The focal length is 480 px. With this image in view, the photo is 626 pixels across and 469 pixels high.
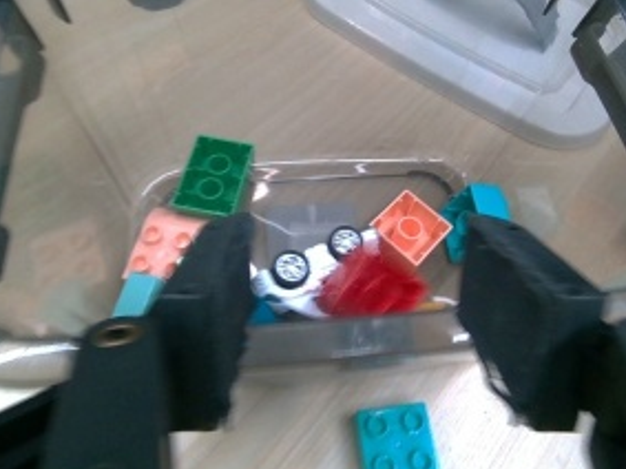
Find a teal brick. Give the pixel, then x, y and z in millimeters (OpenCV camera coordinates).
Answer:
(397, 445), at (36, 91, 207)

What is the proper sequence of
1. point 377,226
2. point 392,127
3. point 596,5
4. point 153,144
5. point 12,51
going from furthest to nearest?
point 392,127 → point 153,144 → point 377,226 → point 596,5 → point 12,51

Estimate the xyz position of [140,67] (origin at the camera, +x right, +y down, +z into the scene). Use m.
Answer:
(-0.117, -0.113, 0.325)

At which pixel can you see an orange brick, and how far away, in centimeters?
(410, 226), 25.1 centimeters

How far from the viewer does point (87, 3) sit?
188mm

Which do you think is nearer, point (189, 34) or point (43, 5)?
point (43, 5)

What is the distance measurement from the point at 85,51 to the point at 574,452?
28.6 cm

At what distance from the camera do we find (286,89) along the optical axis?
12.69 inches

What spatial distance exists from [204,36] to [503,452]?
31.9cm

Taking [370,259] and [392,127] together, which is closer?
[370,259]

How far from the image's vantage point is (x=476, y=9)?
14.15 inches

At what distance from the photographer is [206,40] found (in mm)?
340

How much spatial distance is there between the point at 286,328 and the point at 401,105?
9.62 inches

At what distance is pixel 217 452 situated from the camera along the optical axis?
0.22 m

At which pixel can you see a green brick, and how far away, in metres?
[213, 173], 0.256 metres

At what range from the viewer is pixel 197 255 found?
8.7 centimetres

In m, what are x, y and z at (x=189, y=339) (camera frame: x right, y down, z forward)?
(-0.019, 0.016, 0.074)

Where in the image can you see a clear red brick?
[370, 286]

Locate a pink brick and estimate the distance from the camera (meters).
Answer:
[162, 240], 0.239 meters

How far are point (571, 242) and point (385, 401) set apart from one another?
0.15 m

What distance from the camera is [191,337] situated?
7.4cm

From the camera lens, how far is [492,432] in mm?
230
